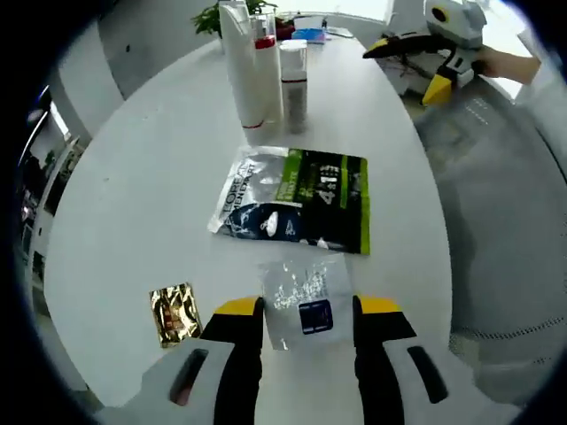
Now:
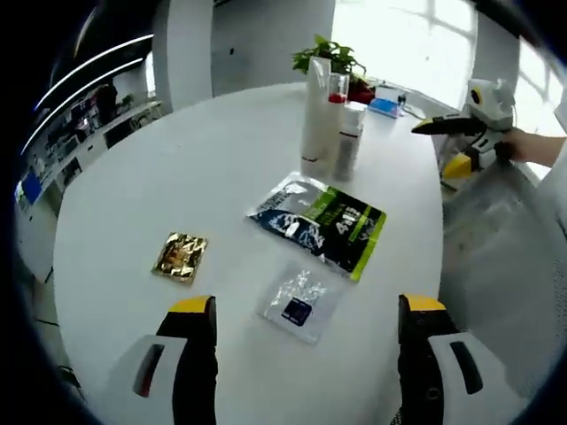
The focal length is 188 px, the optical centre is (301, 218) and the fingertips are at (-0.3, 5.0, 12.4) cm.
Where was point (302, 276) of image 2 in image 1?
[305, 275]
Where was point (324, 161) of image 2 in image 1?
[271, 119]
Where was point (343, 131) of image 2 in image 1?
[286, 79]
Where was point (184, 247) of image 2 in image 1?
[172, 304]
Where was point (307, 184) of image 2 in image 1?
[263, 155]
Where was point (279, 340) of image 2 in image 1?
[311, 356]
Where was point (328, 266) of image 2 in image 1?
[331, 250]
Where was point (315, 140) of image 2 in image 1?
[254, 99]
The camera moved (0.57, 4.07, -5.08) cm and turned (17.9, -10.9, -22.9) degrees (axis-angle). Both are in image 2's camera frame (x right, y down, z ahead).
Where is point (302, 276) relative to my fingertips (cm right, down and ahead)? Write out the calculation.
In image 1: (305, 275)
Lens distortion: small
With the camera's turn undone = (305, 275) rotated by (-17.9, 10.9, 22.9) degrees = (304, 352)
Shift in y = 352 - 276 = 76 px
Pixels from centre = 352 - 218 = 134 px
Depth = (focal length * move down - pixels from centre * move ahead) / shift = (188 * 4.07 - 134 * (-5.08)) / 76 = (765.16 - (-680.72)) / 76 = 1445.88 / 76 = 19.0 cm
Right of the camera ~ 0.1 cm
Down from the camera ~ 6.1 cm
Offset = (right, down, depth) - fingertips = (0.1, 6.1, 19.0) - (-0.3, 5.0, 12.4) = (0.4, 1.1, 6.6) cm
Between the fingers? no
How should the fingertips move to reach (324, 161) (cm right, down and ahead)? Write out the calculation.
In image 1: (271, 119)
Lens distortion: too large to triangulate
Depth by eye ~ 29.0 cm
Right of the camera ~ 3.7 cm
Down from the camera ~ -9.1 cm
Offset = (right, down, depth) - fingertips = (3.7, -9.1, 29.0) - (-0.3, 5.0, 12.4) = (4.0, -14.1, 16.6) cm
Between the fingers? no
